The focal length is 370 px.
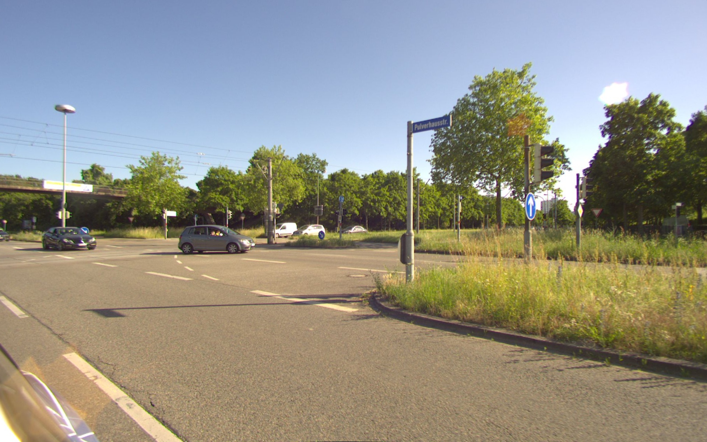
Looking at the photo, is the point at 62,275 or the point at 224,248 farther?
the point at 224,248

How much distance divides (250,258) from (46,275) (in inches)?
306

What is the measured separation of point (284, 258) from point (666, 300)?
47.2 feet

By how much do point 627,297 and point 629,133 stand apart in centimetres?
2950

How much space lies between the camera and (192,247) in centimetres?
2019

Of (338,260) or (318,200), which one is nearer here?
(338,260)

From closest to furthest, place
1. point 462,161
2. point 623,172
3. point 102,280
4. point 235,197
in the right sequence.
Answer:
point 102,280, point 462,161, point 623,172, point 235,197

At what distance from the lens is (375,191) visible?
71.4 m

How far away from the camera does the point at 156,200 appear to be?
45164 millimetres

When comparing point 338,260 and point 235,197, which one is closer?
point 338,260

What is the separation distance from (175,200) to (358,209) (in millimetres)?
36247

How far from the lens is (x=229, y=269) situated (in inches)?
522

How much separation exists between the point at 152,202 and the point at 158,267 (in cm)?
3466

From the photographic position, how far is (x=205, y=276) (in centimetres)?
1123

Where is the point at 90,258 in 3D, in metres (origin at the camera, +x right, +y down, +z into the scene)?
(-13.07, 1.92, 18.67)

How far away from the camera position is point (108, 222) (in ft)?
236

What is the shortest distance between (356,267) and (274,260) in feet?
16.4

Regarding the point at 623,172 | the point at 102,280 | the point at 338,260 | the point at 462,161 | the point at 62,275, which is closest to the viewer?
the point at 102,280

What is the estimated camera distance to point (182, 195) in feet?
156

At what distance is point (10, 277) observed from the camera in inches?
454

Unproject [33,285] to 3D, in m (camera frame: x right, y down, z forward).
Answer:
(-8.36, 1.71, 9.77)

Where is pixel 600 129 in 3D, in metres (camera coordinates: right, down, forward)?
(22.15, -7.71, 32.19)

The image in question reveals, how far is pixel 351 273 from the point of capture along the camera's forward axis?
11.5 metres
